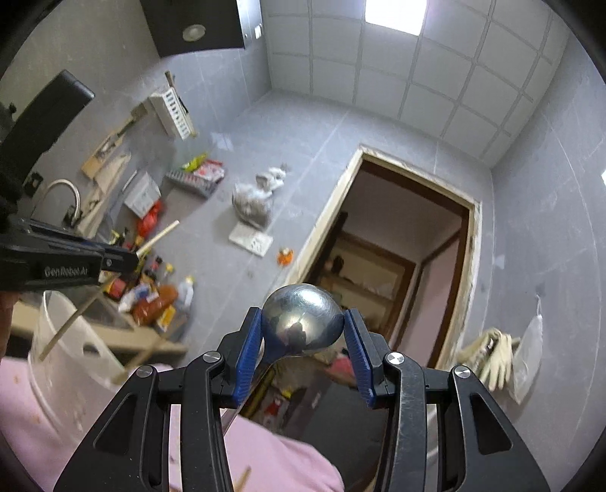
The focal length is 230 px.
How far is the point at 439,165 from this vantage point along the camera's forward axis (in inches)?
41.89

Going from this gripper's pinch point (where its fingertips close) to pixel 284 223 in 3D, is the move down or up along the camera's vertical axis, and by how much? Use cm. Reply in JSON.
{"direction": "up", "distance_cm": 15.7}

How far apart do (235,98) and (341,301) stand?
1896 mm

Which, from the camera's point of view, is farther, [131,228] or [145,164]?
[131,228]

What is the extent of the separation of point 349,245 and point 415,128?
136.7 cm

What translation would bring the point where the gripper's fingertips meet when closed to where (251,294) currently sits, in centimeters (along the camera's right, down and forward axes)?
(-18.4, 11.8, 71.0)

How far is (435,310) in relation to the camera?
1345mm

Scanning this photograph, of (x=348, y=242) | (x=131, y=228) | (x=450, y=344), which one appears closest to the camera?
(x=450, y=344)

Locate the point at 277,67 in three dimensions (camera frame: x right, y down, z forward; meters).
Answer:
(-0.152, -1.225, 1.178)

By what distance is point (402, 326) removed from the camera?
1802 millimetres

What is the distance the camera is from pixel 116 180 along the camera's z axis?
2.138 ft

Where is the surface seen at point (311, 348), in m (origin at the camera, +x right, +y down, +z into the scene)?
(0.005, 0.048, 0.109)

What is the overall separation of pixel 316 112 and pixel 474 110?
0.949m

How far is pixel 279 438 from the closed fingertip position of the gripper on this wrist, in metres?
0.460

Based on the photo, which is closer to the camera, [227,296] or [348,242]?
[227,296]

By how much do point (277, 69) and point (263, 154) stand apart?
737mm

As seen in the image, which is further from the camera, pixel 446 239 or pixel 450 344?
pixel 446 239

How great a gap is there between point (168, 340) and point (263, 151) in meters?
0.969

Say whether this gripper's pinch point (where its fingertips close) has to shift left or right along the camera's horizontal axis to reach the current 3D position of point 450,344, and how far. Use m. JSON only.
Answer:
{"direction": "right", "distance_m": 0.611}

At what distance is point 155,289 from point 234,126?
1009 mm

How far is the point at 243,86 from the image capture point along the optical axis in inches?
43.61

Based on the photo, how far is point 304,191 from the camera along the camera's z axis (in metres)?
1.005

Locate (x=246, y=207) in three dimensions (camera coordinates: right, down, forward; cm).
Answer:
(-21.2, -17.5, 88.1)

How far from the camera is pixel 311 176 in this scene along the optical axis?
3.396ft

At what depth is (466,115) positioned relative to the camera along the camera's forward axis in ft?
2.881

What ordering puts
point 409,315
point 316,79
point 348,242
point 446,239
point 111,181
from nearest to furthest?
point 111,181
point 316,79
point 446,239
point 409,315
point 348,242

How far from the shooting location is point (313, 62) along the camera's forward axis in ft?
3.465
